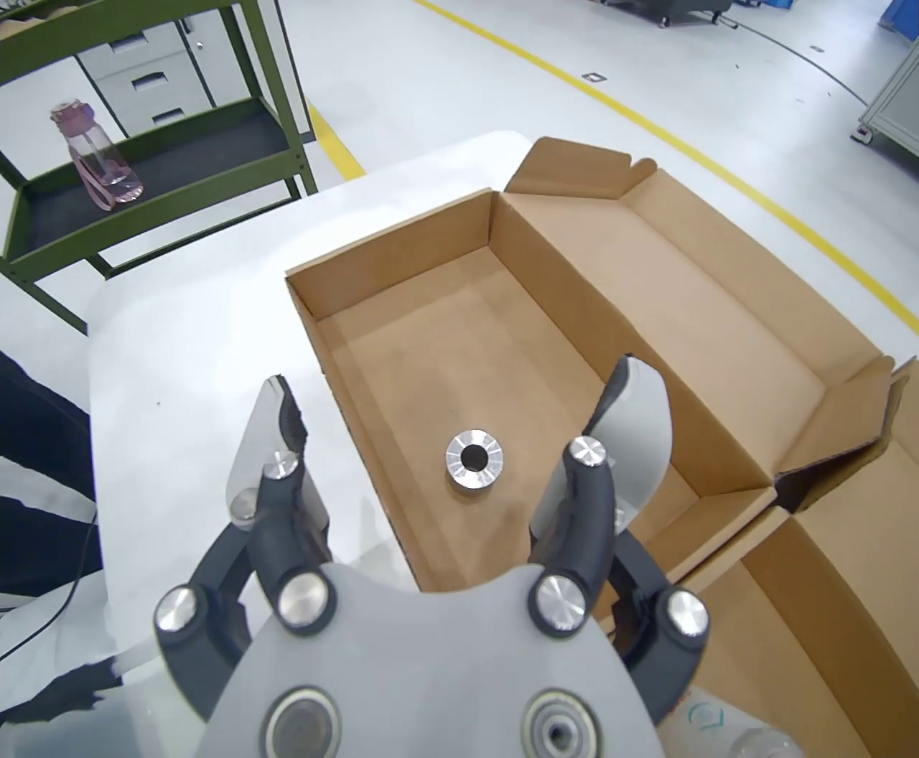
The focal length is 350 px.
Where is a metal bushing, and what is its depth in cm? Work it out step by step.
Pixel: (474, 456)
Edges: (467, 431), (482, 489)
Apparent span = sqrt((482 - 467)^2 + (489 - 431)^2) = 60 px
True span ≈ 3.8 cm
Distance = focal length * true span / apparent span = 350 * 3.8 / 60 = 22.2 cm
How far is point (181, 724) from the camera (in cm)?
20.4
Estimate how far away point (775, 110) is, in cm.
166.0
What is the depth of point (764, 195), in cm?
131.5
